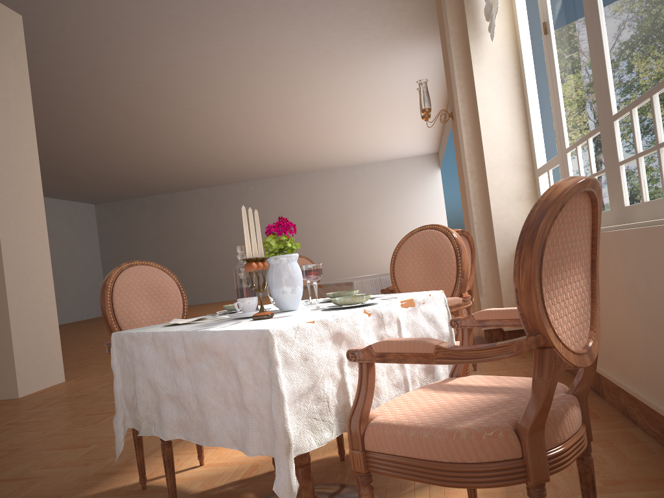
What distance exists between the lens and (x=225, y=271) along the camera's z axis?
19.9 meters

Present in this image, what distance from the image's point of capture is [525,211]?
4372 millimetres

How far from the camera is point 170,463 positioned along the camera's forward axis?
1984mm

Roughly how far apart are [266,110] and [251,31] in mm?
3808

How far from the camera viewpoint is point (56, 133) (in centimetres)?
1116

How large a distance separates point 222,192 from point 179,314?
1783cm

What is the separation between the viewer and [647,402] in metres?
2.14

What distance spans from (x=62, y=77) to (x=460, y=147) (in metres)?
6.44

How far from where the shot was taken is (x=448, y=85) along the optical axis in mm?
5000

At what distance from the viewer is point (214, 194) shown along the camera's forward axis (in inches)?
786

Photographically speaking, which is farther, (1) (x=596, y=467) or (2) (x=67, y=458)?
(2) (x=67, y=458)

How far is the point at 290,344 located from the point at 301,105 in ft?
34.5

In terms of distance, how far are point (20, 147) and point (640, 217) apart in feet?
17.2

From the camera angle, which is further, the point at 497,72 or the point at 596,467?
the point at 497,72

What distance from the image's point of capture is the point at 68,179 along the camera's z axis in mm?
15738

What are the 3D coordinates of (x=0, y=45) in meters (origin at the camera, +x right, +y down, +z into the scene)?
(-3.05, -1.94, 5.30)

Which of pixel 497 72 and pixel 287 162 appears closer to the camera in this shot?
pixel 497 72

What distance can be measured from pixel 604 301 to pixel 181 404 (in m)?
1.91

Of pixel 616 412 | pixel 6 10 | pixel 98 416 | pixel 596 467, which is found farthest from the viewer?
pixel 6 10

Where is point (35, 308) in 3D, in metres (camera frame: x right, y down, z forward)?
(-2.74, 0.49, 5.31)

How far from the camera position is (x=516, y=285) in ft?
3.75

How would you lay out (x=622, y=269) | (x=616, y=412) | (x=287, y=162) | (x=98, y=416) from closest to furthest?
(x=622, y=269) → (x=616, y=412) → (x=98, y=416) → (x=287, y=162)

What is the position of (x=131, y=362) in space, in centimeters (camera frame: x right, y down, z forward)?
(-62, 33, 176)
